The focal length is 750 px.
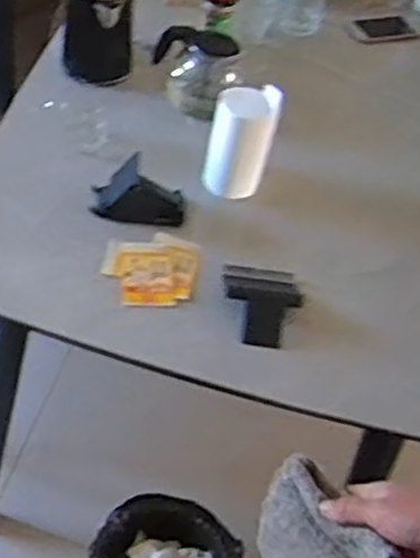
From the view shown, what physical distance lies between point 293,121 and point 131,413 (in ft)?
2.18

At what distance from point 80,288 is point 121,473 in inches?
27.54

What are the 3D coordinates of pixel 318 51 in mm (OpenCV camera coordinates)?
(204, -433, 1425)

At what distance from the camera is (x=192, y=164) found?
3.879ft

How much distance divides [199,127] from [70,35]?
29.6 centimetres

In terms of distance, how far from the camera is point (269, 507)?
2.374ft

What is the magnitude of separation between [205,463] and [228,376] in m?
0.66

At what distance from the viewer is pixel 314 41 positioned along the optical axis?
4.750 feet

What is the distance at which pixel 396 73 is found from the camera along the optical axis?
1.48m

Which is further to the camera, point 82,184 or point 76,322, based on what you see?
point 82,184

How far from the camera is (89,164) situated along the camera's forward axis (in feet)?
3.66

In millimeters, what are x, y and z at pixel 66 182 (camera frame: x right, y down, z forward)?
(-208, -140, 1070)

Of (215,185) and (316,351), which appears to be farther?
(215,185)

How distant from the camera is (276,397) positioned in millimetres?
922

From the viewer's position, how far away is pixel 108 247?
1.01 meters

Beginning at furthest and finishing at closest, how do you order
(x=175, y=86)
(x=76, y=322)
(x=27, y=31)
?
(x=27, y=31)
(x=175, y=86)
(x=76, y=322)

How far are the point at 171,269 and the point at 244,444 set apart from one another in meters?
0.61

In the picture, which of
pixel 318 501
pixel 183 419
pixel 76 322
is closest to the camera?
pixel 318 501

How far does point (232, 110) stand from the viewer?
1.01 m

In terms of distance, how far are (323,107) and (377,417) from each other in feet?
2.40

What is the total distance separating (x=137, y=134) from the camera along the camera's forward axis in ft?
3.83

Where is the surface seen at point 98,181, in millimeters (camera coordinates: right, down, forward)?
(-163, -143, 1083)

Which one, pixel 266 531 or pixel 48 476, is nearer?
pixel 266 531
